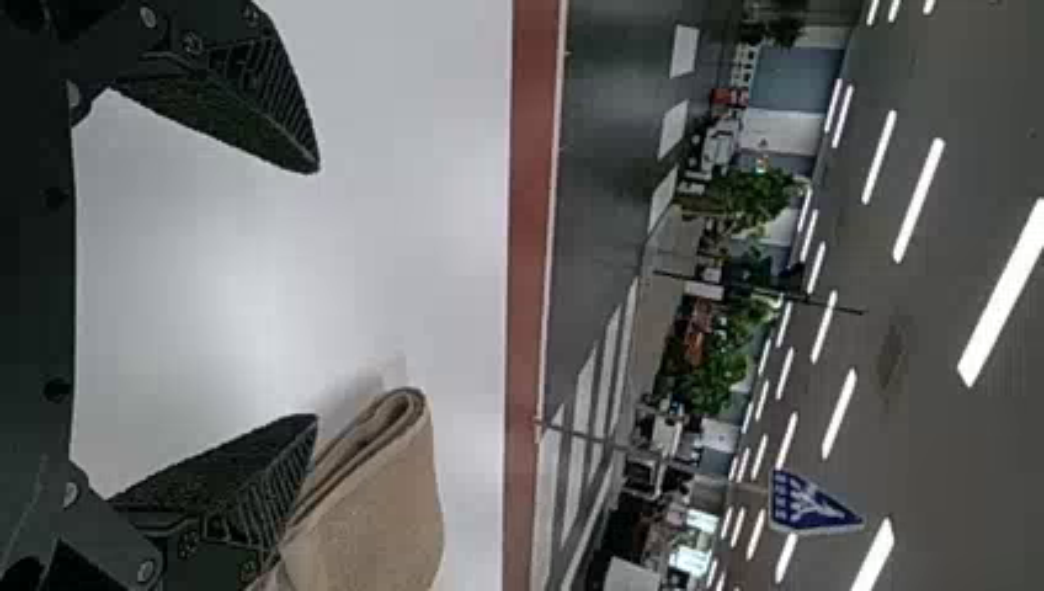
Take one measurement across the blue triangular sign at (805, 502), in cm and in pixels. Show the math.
Real size: about 42.9 cm
Endpoints: (769, 502), (843, 502)
Apparent size = 843 - 769 = 74 px
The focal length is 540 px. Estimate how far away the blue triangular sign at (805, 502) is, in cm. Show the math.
Distance from the camera = focal length * real size / apparent size = 540 * 42.9 / 74 = 313.1 cm
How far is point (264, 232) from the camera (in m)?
0.28
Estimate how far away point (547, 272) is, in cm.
353.0
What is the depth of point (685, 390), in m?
10.41
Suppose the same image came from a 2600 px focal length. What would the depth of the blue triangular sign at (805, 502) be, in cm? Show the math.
Distance from the camera = focal length * real size / apparent size = 2600 * 42.9 / 74 = 1507.3 cm
